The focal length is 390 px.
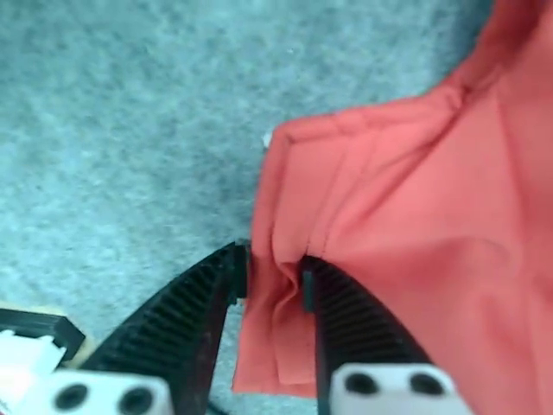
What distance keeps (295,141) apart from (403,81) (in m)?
0.028

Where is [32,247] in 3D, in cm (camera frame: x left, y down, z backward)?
(7.8, 1.5, -12.9)

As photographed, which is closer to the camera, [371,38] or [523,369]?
[371,38]

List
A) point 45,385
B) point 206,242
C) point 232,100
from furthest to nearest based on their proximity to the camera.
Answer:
point 206,242 > point 232,100 > point 45,385

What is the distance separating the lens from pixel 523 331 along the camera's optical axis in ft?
0.388

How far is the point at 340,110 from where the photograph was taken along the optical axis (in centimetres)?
9.3

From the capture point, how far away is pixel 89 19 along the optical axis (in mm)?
88

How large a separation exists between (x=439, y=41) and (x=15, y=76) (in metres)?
0.099

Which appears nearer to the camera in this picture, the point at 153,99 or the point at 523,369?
the point at 153,99

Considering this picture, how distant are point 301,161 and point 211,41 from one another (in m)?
0.035

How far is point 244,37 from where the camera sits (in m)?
0.086

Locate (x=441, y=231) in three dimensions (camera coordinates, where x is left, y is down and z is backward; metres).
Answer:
(-0.046, 0.008, -0.107)

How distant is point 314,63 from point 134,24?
4.1cm

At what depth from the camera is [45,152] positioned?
10.8 centimetres

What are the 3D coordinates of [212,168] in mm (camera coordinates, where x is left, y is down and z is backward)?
(16, -9, -106)

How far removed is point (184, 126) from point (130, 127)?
14 mm

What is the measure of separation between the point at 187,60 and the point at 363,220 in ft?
0.198

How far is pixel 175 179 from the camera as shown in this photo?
109 millimetres

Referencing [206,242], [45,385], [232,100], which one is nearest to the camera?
[45,385]

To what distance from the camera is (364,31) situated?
0.083m

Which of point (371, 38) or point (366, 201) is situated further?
point (366, 201)

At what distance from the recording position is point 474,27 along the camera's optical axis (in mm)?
81

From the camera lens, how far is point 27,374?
13.6 cm
